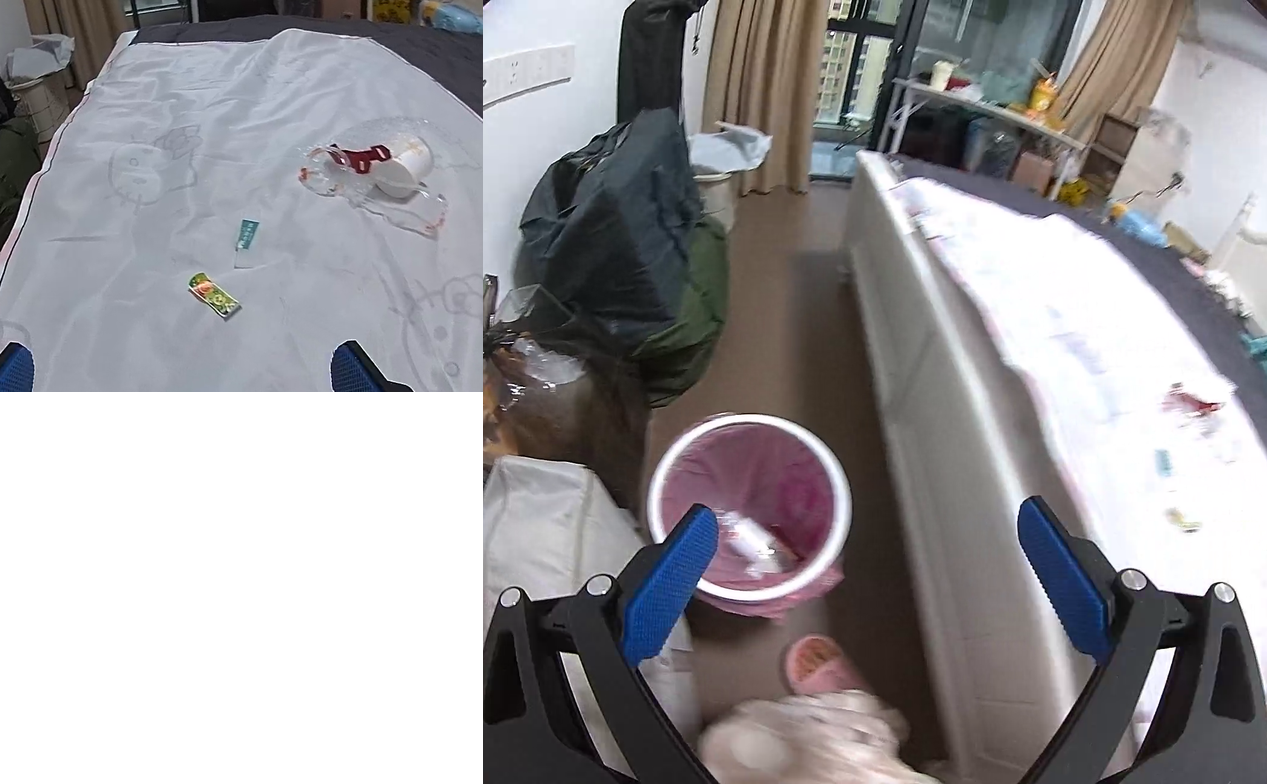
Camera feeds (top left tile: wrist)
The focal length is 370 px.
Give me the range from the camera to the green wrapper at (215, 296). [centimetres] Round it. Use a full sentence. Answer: In camera coordinates, the green wrapper at (215, 296) has a depth of 31 cm.
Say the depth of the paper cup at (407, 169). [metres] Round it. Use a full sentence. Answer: The estimated depth of the paper cup at (407, 169) from the camera is 0.39 m.
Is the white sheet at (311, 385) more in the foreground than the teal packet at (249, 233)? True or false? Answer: true
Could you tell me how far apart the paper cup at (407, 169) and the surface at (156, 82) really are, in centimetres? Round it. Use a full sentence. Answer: Between the paper cup at (407, 169) and the surface at (156, 82), the distance is 49 cm.
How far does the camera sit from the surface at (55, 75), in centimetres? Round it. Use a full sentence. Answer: From the viewpoint of this photo, the surface at (55, 75) is 155 cm away.
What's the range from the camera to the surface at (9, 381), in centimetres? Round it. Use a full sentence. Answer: The surface at (9, 381) lies at roughly 8 cm from the camera.
